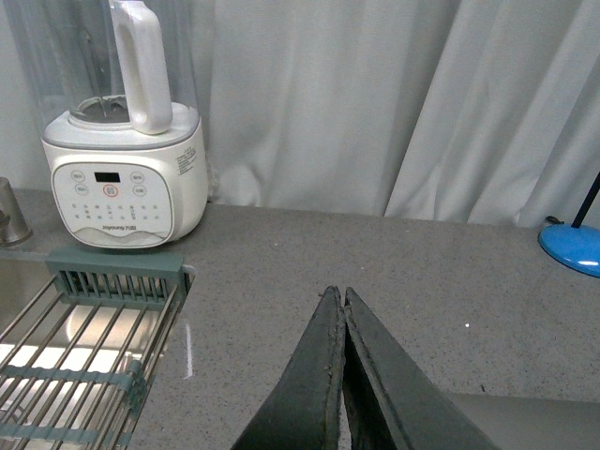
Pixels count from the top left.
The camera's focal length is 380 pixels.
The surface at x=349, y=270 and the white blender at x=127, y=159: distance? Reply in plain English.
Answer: The estimated distance from the white blender at x=127, y=159 to the surface at x=349, y=270 is 13.3 inches.
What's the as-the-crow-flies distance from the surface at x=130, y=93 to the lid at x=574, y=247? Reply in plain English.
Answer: The Euclidean distance from the surface at x=130, y=93 to the lid at x=574, y=247 measures 28.3 inches.
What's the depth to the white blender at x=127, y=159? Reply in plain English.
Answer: In this image, the depth of the white blender at x=127, y=159 is roughly 18.4 inches.
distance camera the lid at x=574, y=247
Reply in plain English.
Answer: From the viewpoint of this photo, the lid at x=574, y=247 is 24.4 inches away.
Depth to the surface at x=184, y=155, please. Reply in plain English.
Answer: The picture puts the surface at x=184, y=155 at a depth of 20.0 inches.
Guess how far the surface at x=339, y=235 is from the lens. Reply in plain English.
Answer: The distance from the camera to the surface at x=339, y=235 is 24.9 inches.
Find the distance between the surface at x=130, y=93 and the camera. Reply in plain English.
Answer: The camera's distance to the surface at x=130, y=93 comes out to 18.7 inches.
